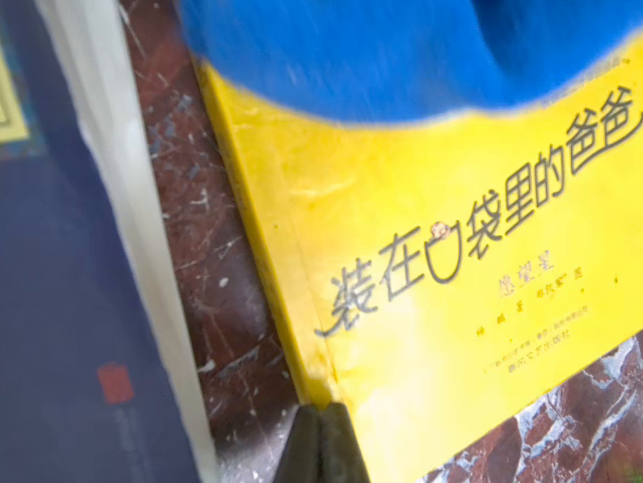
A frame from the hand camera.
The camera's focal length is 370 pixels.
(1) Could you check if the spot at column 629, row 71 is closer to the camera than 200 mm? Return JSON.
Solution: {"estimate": true}
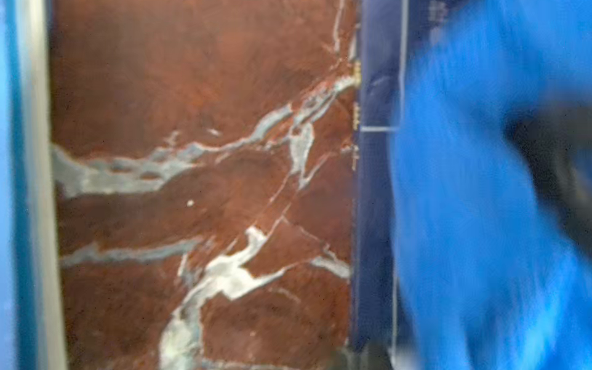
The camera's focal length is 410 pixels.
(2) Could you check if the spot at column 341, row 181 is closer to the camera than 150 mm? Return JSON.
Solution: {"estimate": true}
